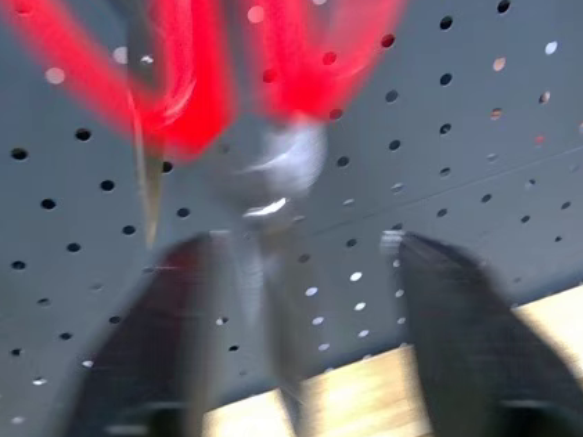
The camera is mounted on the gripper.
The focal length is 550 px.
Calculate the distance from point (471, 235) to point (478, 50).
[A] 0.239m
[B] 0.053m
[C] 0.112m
C
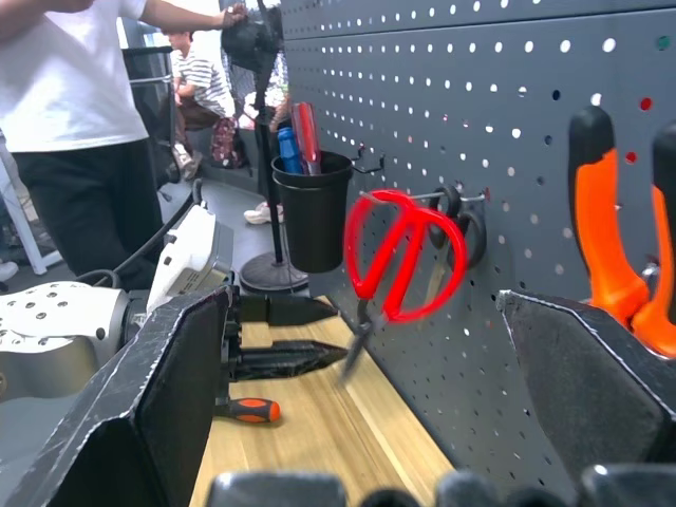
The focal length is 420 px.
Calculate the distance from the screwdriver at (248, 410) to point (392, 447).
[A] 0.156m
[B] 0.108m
A
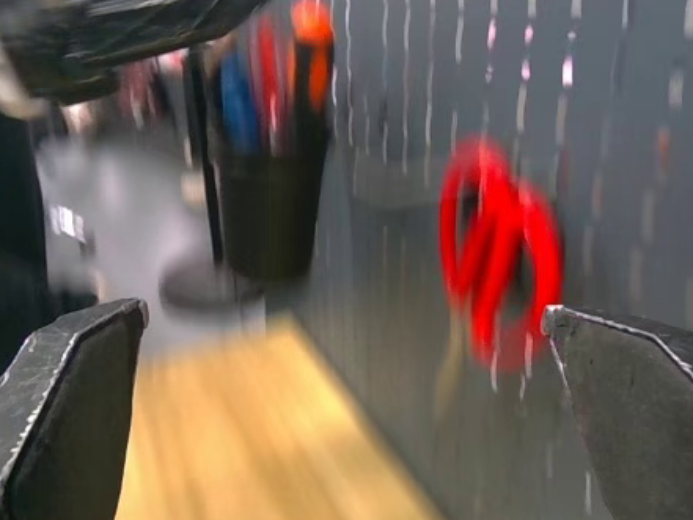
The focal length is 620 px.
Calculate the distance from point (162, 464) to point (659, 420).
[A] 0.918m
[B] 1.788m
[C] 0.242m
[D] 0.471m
D
